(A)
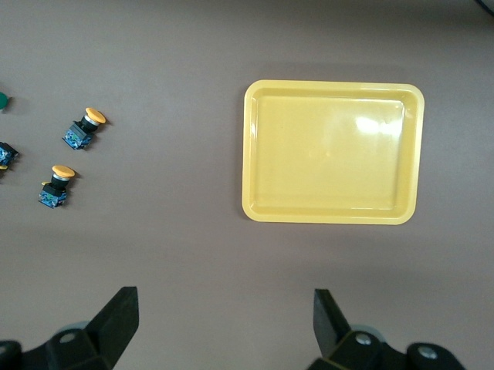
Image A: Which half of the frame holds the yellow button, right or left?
Left.
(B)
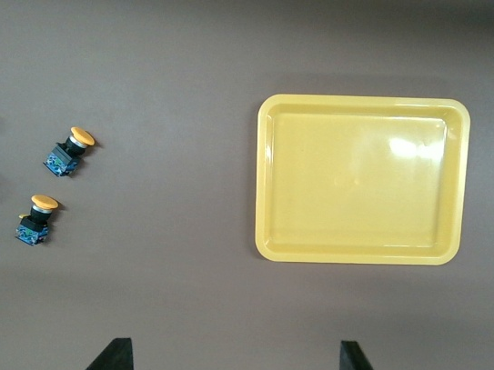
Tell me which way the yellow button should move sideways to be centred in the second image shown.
Right.
